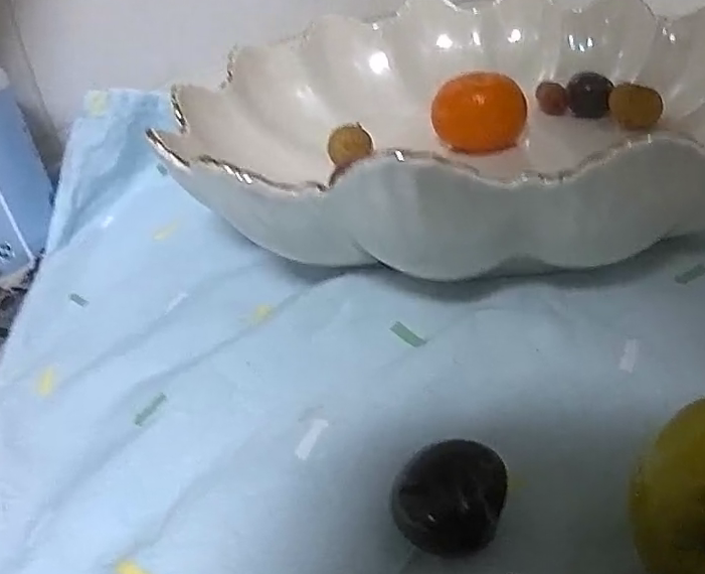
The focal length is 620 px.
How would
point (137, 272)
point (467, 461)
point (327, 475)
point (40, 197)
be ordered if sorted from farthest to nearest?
point (40, 197) > point (137, 272) > point (327, 475) > point (467, 461)

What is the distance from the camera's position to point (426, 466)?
0.134m

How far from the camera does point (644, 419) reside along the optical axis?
151 millimetres

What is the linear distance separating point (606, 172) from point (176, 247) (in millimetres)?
210

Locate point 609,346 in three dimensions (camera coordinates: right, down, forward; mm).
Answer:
(78, 16, 176)

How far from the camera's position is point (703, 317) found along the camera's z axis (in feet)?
0.584

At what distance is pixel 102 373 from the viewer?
22.6 centimetres

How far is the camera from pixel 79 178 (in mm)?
337

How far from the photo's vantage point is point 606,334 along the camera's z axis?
0.591 feet

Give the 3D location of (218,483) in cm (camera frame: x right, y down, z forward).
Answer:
(-3.9, 5.3, 16.7)

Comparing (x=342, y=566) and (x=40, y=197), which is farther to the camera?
(x=40, y=197)

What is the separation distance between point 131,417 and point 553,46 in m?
0.303

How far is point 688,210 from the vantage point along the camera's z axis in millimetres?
168

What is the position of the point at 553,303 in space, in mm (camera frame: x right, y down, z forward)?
(66, 4, 197)

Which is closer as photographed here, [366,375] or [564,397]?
[564,397]

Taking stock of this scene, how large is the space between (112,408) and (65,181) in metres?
0.188

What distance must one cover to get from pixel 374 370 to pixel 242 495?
5.6cm

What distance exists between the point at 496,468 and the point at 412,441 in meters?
0.034

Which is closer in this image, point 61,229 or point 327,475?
point 327,475

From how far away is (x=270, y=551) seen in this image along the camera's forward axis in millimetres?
145

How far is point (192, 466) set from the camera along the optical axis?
0.571ft

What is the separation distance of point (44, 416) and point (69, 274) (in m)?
0.111

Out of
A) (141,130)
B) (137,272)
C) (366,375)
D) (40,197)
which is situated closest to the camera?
(366,375)
